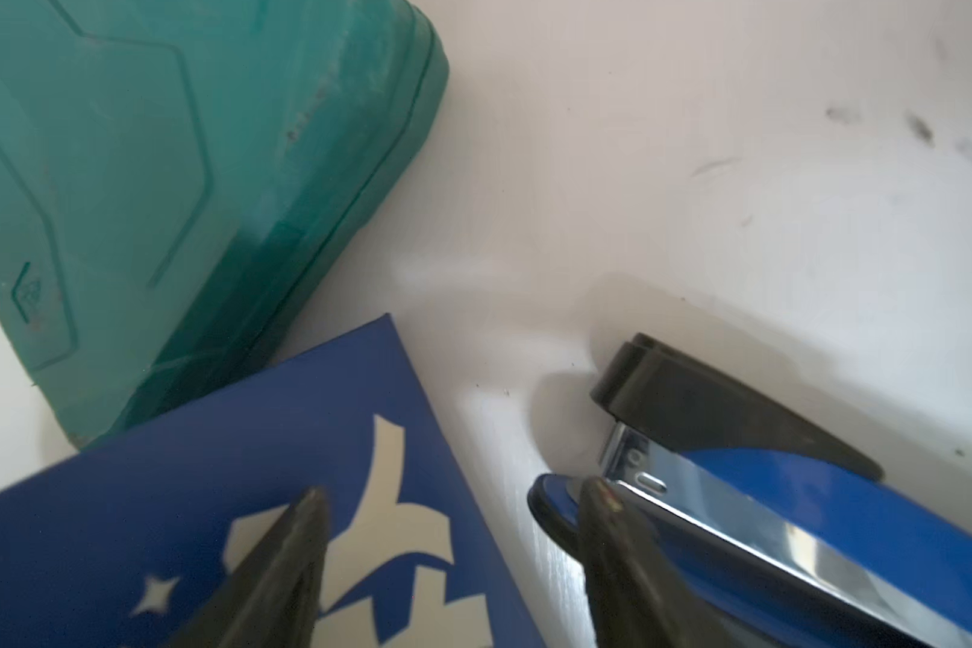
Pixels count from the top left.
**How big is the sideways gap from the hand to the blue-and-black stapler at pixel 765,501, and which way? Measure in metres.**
right 0.081

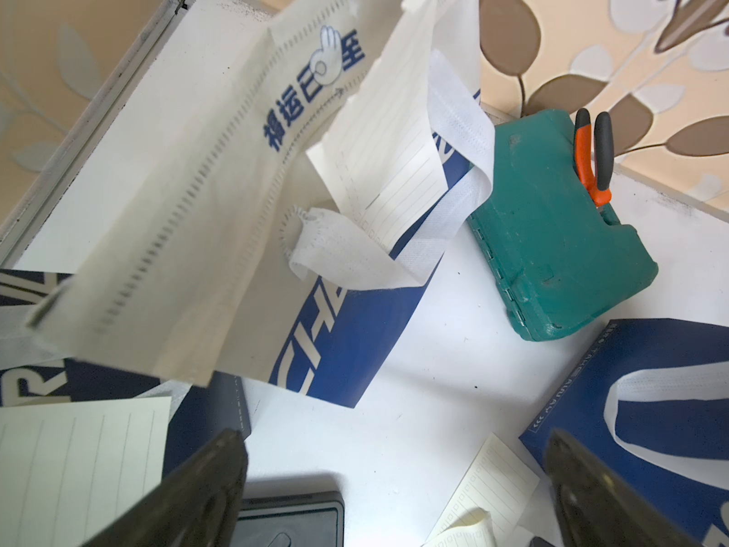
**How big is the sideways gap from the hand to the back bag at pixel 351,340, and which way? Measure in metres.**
left 0.027

